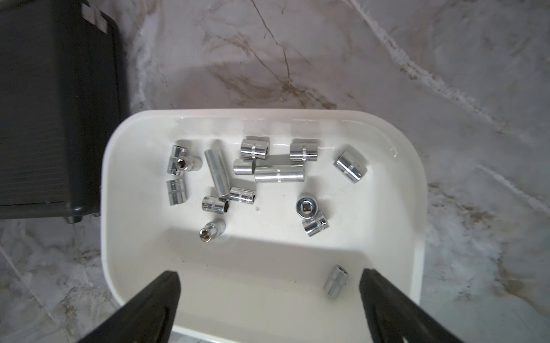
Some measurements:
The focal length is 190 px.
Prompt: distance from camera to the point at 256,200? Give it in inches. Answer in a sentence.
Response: From the lens, the point at 256,200 is about 8.1 inches away.

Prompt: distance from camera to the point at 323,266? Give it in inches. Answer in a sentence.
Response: From the lens, the point at 323,266 is about 7.6 inches away.

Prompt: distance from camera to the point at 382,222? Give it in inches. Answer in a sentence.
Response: From the lens, the point at 382,222 is about 6.4 inches away.

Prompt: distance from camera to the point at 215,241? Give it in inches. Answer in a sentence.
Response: From the lens, the point at 215,241 is about 8.5 inches away.

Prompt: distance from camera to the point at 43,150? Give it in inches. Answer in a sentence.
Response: From the lens, the point at 43,150 is about 7.2 inches away.

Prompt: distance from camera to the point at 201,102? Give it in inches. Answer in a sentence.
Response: From the lens, the point at 201,102 is about 8.5 inches away.

